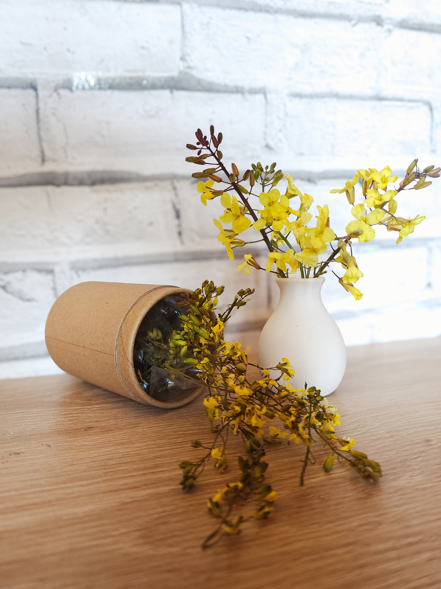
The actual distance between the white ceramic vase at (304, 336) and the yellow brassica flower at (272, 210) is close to 10 cm.
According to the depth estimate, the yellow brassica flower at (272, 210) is 49 cm from the camera.
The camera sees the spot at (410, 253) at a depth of 75 cm.
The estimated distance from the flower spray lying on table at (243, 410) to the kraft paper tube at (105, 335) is 14 cm.
